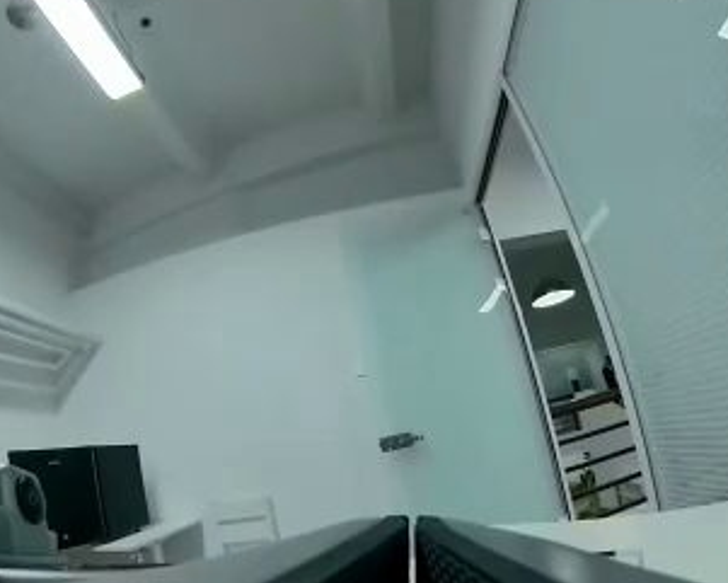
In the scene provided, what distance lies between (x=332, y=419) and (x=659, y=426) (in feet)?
4.665

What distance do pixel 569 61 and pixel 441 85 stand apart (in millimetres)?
1470

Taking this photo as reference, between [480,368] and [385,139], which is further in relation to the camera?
[385,139]

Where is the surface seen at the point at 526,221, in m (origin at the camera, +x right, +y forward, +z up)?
(1.021, 2.196, 0.471)

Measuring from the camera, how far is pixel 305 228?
7.221ft

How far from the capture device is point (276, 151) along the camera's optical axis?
254.1 cm

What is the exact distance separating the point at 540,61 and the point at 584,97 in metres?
0.275

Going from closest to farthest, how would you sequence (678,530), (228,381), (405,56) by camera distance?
1. (678,530)
2. (228,381)
3. (405,56)

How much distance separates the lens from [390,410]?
172.4cm

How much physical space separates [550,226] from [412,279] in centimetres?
102.3

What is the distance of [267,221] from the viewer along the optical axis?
7.589 feet

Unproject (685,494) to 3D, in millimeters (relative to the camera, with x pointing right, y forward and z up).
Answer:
(806, 620, -502)

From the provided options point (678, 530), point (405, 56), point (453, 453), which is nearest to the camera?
point (678, 530)

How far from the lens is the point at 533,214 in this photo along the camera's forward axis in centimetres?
221.1

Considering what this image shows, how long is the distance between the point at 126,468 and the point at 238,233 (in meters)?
1.472

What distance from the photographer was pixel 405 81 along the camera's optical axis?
2403mm

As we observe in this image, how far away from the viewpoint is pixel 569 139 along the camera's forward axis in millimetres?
980

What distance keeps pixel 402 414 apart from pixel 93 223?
2735 mm

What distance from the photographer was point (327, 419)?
5.784 feet

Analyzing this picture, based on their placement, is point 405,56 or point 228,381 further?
point 405,56

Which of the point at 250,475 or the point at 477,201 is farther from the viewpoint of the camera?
the point at 477,201

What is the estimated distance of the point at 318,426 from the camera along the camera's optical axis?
1.759 metres

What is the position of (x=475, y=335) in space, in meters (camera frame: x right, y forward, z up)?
(0.565, 1.793, -0.217)
